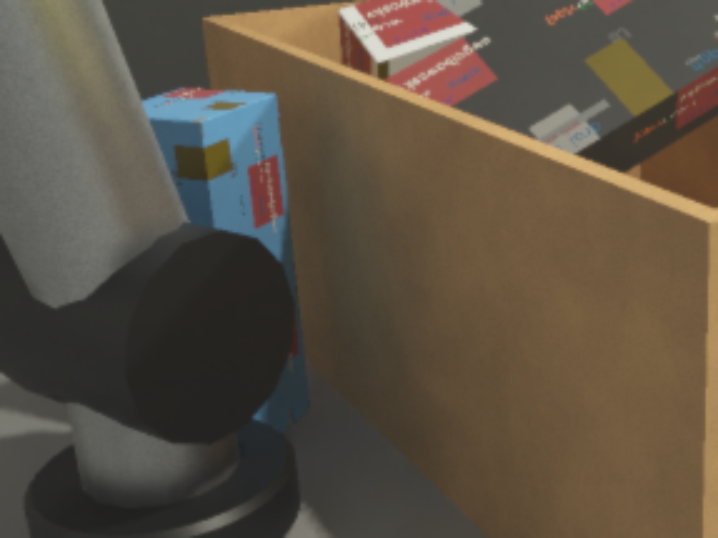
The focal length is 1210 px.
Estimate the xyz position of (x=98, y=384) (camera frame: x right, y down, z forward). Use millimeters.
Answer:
(-117, 53, 577)

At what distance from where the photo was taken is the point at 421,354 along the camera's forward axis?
660 millimetres

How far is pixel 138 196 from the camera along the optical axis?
1.864 feet

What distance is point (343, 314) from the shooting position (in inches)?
30.12

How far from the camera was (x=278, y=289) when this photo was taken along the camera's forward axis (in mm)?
621

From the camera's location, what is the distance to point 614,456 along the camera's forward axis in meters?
0.488

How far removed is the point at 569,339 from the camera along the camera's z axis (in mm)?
503

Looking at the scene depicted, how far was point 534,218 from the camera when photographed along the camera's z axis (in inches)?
20.10

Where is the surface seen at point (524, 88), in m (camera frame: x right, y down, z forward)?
(0.101, -0.111, 0.736)

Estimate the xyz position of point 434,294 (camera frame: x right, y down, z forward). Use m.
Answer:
(0.039, 0.013, 0.627)

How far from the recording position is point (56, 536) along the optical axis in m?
0.613

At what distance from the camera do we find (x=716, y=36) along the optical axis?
0.724m
